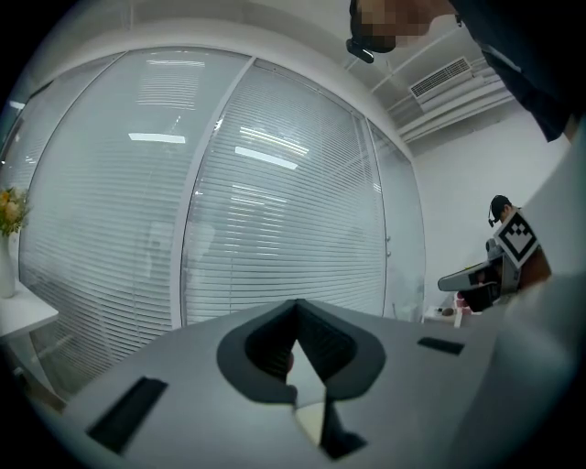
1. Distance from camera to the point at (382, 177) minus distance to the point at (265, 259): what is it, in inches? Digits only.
15.6
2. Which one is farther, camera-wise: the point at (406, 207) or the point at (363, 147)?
point at (406, 207)
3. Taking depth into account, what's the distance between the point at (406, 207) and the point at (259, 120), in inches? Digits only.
51.3
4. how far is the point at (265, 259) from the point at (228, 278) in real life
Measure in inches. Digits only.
5.5
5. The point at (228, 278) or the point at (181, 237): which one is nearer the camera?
point at (181, 237)
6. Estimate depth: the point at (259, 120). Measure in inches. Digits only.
19.9
